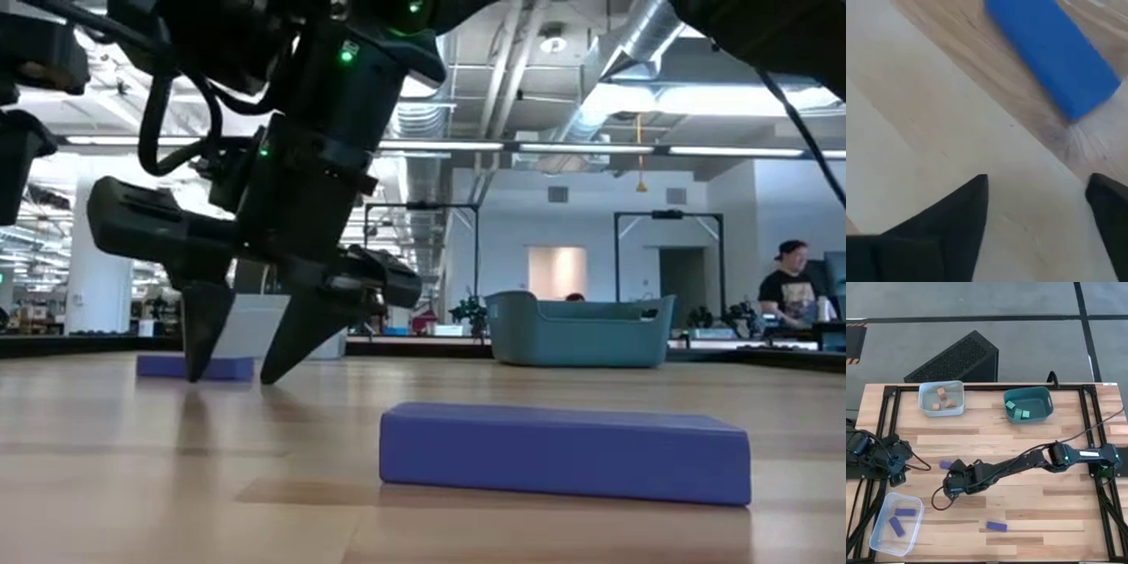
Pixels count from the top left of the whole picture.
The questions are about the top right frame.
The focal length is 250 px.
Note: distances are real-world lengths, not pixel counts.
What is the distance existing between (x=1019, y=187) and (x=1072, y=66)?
1.99 inches

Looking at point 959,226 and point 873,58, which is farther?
point 873,58

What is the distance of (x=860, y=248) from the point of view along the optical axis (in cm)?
3.8

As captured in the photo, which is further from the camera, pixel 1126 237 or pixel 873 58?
pixel 873 58

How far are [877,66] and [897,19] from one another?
2.2cm

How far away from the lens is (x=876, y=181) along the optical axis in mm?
103

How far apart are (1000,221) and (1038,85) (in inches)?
2.10

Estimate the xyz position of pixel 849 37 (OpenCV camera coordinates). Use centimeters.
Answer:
(-5.7, -4.4, 11.5)

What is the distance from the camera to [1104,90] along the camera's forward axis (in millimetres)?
93

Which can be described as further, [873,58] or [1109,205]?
[873,58]

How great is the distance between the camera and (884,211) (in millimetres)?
101

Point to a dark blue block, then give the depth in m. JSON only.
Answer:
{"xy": [1049, 50], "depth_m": 0.098}

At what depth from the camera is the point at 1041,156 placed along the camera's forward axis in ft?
0.307

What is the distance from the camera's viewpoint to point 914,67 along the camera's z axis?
0.107 m

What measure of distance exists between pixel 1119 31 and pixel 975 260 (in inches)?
4.03

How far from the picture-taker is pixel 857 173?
10.4 cm

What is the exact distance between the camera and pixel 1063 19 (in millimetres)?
100

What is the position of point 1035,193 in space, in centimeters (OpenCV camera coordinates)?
(1.8, 1.9, 9.2)
